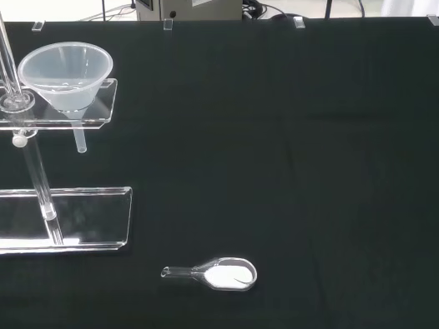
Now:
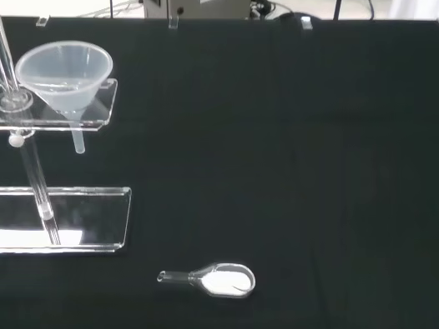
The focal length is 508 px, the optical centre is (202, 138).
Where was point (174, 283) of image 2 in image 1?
[178, 278]
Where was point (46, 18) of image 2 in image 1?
[42, 23]
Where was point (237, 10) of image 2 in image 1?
[229, 12]
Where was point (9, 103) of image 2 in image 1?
[12, 104]
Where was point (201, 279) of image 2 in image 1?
[204, 273]
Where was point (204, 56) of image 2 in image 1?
[200, 56]
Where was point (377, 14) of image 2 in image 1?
[368, 13]
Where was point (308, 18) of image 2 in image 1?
[300, 18]
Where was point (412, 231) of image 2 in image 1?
[409, 221]
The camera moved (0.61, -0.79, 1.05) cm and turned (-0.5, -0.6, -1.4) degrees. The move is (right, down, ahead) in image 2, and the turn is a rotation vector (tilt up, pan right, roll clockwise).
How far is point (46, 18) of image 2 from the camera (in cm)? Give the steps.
Match in image 1: (42, 23)
Lens distortion: small
Without the rotation = (42, 23) rotated by (0.5, 0.6, 1.4) degrees = (50, 15)
Disparity in x = 50 − 46 = 4 px, too small to triangulate
Estimated depth ≈ 103.1 cm
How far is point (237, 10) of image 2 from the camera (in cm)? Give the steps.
Match in image 1: (229, 12)
Lens distortion: small
Without the rotation = (229, 12) rotated by (0.5, 0.6, 1.4) degrees = (238, 8)
Disparity in y = 8 − 10 = -2 px, too small to triangulate
Estimated depth ≈ 205.0 cm
